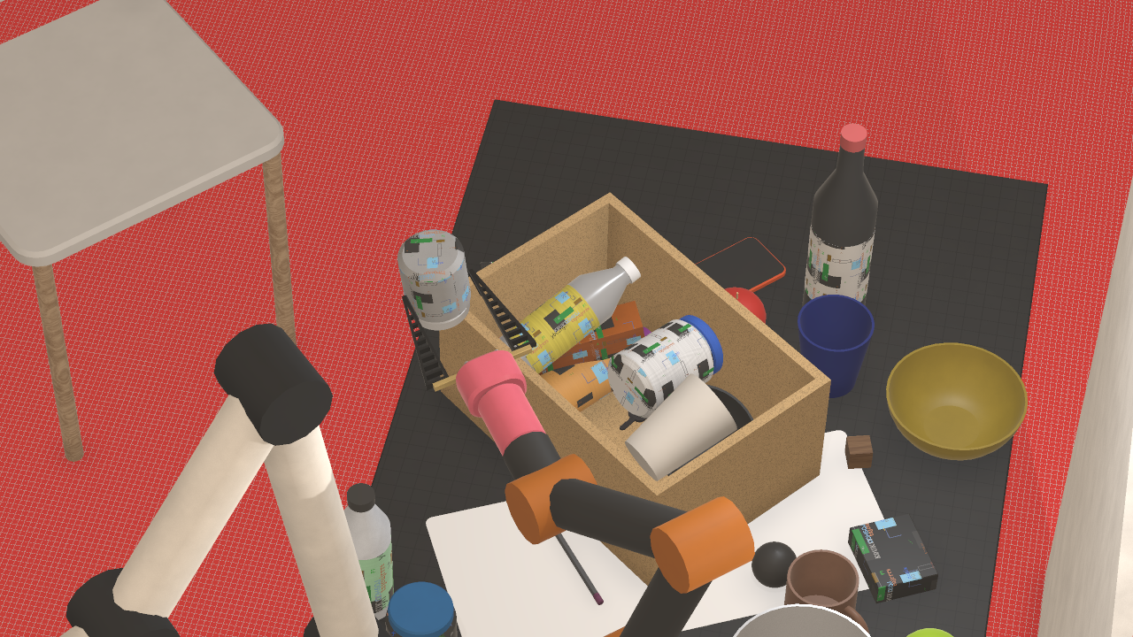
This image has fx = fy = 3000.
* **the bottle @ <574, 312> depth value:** 3.43 metres
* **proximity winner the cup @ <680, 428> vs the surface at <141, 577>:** the surface at <141, 577>
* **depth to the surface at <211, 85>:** 4.42 metres
